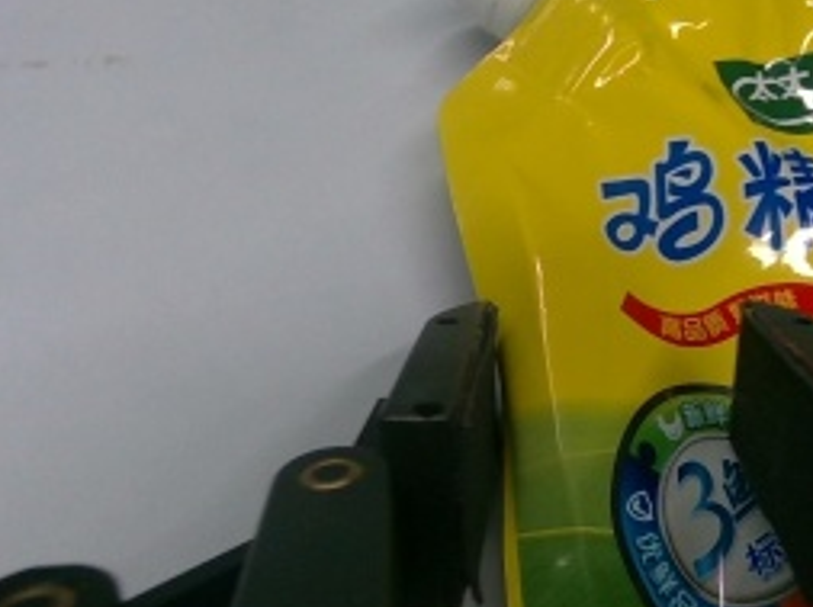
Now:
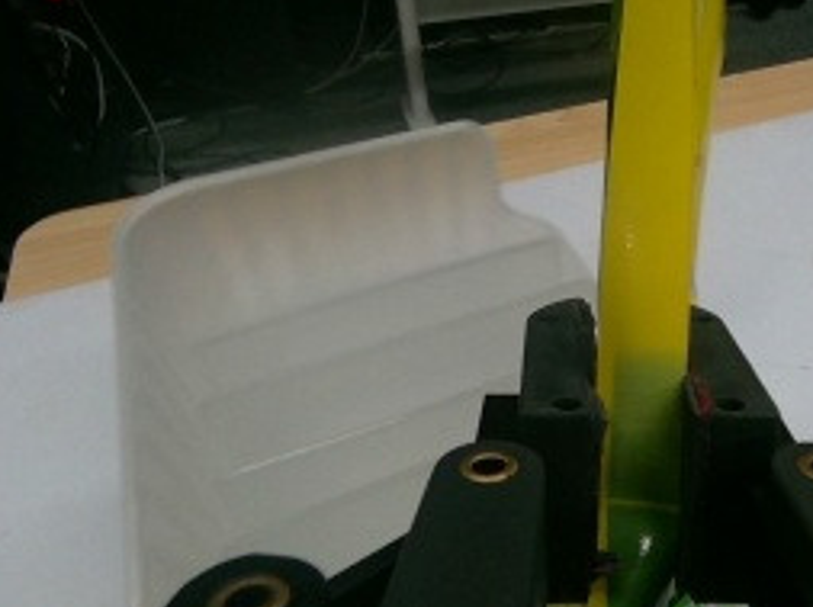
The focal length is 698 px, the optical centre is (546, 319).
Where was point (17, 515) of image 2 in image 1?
out of view
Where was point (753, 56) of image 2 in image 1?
out of view
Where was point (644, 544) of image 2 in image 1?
moved
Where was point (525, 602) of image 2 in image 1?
on the gripper
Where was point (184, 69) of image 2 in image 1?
out of view
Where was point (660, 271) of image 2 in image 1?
moved
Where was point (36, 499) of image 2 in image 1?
out of view
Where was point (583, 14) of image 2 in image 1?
out of view
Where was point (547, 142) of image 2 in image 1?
out of view
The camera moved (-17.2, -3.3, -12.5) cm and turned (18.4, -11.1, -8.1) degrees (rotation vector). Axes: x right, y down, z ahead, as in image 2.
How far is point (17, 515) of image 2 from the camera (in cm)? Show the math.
Same point in image 1: out of view, so can't triangulate
Estimated depth ≈ 24.0 cm
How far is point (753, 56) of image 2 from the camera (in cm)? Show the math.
Same point in image 1: out of view, so can't triangulate
Estimated depth ≈ 183.6 cm
